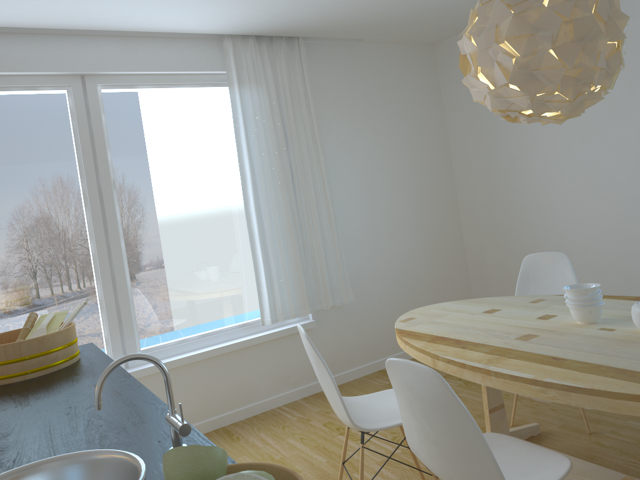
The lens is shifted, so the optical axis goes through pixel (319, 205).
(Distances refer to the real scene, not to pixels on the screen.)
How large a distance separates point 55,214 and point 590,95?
9.96 ft

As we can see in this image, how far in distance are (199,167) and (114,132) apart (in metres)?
0.61

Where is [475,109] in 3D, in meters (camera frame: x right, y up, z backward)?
(1.35, 0.83, -4.78)

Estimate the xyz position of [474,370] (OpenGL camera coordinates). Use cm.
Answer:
(57, -62, -206)

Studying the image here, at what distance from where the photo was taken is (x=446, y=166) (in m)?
5.06

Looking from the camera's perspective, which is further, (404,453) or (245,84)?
(245,84)

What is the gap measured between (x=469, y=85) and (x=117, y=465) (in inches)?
73.2

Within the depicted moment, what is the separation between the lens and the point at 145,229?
3.72 metres

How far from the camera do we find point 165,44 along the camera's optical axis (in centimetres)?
380

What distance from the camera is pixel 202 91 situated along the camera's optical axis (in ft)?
13.2

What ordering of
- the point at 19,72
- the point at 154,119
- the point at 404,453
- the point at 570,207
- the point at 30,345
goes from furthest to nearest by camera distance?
the point at 570,207 > the point at 154,119 > the point at 19,72 > the point at 404,453 > the point at 30,345

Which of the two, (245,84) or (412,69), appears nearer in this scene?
(245,84)

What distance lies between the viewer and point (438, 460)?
5.62ft

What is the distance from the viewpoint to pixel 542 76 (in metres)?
2.02

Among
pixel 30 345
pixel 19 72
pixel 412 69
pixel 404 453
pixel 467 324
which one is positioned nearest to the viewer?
pixel 30 345

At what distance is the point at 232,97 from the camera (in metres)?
4.00

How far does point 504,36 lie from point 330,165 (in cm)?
246

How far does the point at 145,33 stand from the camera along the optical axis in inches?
147

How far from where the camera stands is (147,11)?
3.31m

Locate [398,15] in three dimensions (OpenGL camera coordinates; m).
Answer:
(0.58, 1.40, -4.09)

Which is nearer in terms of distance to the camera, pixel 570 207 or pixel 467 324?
pixel 467 324

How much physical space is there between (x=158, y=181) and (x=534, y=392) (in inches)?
110

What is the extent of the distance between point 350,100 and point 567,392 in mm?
3215
